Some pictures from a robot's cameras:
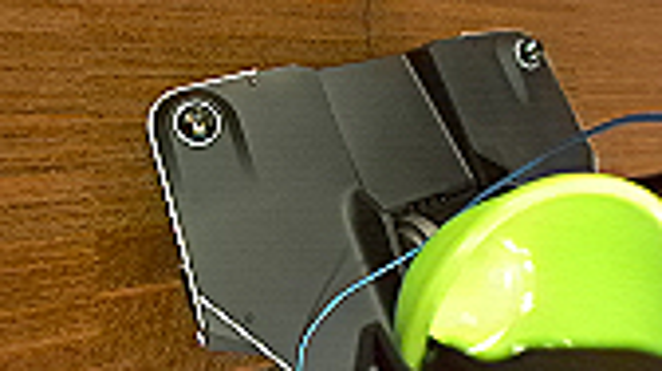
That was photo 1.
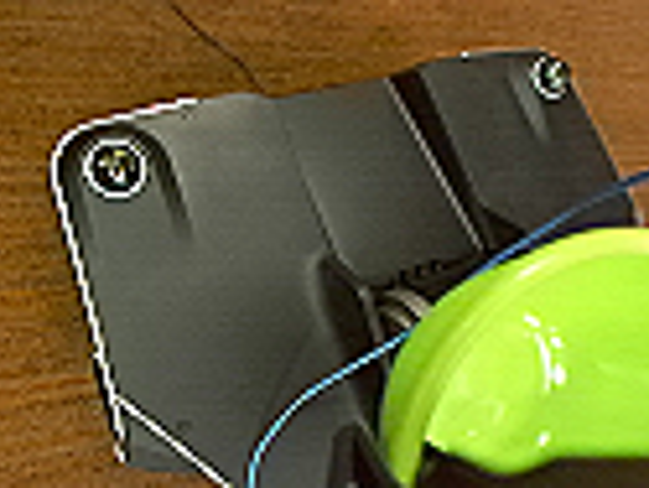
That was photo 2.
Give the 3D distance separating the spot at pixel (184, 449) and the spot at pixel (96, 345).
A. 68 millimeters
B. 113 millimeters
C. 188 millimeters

B.

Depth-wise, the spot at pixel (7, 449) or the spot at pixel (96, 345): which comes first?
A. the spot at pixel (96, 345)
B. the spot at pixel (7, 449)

A.

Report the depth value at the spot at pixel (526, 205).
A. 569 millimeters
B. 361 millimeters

A.

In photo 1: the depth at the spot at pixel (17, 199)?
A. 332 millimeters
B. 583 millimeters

B.

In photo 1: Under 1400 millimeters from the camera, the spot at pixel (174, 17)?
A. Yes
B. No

A.

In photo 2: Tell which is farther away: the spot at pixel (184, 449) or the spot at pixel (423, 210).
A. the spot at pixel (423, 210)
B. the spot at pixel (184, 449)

A.

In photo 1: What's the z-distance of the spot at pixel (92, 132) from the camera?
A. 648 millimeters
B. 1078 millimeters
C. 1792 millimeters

A.

